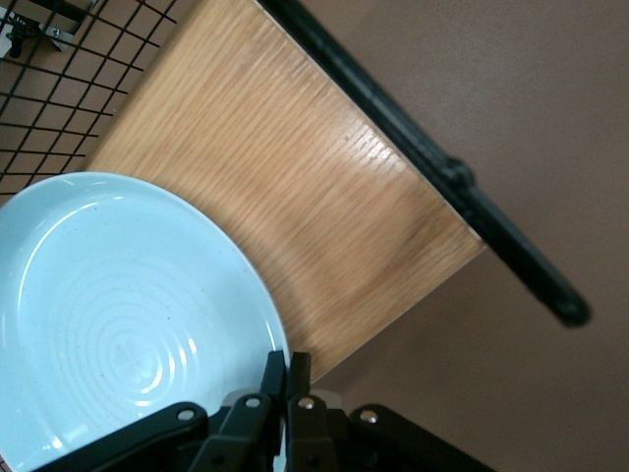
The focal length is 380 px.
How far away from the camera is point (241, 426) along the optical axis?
0.349ft

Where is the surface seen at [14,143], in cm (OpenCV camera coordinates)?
(-32.3, -10.1, 40.2)

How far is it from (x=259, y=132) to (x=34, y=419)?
18.2cm

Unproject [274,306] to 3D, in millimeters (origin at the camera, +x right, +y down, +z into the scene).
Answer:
(-17, 28, 157)

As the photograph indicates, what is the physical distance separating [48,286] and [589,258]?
337 mm

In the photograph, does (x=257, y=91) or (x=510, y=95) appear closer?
(x=257, y=91)

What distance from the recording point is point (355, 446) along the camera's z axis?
10.7 centimetres

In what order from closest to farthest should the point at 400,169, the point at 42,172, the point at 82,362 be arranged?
the point at 400,169
the point at 82,362
the point at 42,172

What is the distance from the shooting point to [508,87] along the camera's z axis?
26.9 centimetres

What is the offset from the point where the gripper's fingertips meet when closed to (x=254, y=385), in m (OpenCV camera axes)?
(-0.017, 0.005, 0.003)

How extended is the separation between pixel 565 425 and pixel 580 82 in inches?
9.95

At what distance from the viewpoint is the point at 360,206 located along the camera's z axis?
0.499 feet

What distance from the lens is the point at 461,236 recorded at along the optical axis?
14.4 cm

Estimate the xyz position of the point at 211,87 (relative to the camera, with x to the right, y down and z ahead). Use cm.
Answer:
(-4.4, -6.3, 15.9)

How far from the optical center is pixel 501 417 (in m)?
0.30

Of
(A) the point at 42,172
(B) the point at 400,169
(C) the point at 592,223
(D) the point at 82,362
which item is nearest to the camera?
(B) the point at 400,169

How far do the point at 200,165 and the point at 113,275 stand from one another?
6.5 centimetres

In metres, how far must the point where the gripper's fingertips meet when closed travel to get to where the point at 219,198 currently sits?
0.08

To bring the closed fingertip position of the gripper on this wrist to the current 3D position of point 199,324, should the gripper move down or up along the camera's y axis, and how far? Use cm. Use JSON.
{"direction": "up", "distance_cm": 2.1}

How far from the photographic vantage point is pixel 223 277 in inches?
6.36

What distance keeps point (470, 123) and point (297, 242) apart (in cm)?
19.1

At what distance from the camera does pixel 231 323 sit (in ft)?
0.54

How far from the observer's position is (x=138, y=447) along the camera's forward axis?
0.10 metres

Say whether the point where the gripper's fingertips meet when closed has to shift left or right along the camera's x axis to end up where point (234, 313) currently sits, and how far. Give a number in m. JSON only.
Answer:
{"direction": "left", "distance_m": 0.025}

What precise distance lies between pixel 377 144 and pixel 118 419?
0.595 feet

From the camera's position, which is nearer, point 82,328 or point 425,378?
point 82,328

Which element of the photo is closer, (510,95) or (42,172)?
(510,95)
